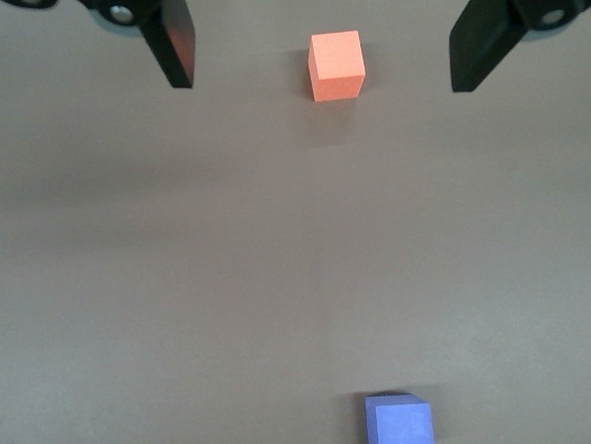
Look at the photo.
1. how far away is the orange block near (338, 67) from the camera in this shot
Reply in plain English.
The depth at the orange block near (338, 67) is 554 mm.
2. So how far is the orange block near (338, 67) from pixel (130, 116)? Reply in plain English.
The straight-line distance between the orange block near (338, 67) and pixel (130, 116) is 286 mm.
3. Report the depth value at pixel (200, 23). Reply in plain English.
The estimated depth of pixel (200, 23) from the camera is 631 mm.
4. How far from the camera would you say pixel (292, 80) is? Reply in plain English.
The depth at pixel (292, 80) is 613 mm.
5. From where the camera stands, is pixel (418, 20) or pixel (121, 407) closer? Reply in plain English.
Of pixel (418, 20) and pixel (121, 407), the camera is closer to pixel (121, 407).
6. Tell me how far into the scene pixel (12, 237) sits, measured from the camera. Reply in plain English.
Looking through the camera, pixel (12, 237) is about 551 mm away.
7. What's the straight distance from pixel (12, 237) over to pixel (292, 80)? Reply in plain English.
Between pixel (12, 237) and pixel (292, 80), the distance is 423 mm.
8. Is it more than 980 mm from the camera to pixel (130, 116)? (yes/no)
No.
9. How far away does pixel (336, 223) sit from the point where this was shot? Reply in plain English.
Looking through the camera, pixel (336, 223) is about 567 mm away.
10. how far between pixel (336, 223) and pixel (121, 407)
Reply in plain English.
Pixel (336, 223) and pixel (121, 407) sit about 346 mm from each other.
